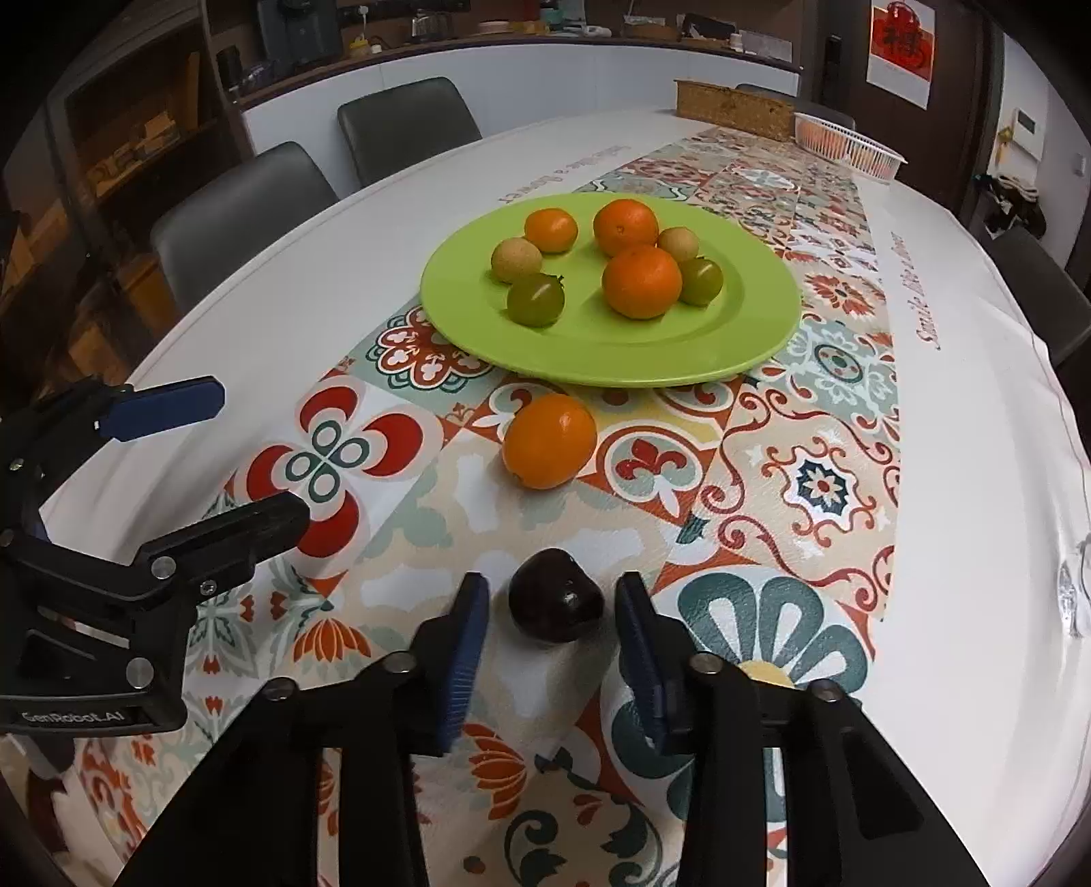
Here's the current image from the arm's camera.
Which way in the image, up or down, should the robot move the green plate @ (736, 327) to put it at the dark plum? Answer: down
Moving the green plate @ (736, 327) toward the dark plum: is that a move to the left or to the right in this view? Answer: left
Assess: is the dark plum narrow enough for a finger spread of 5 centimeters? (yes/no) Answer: yes
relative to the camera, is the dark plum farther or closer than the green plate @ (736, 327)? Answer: closer
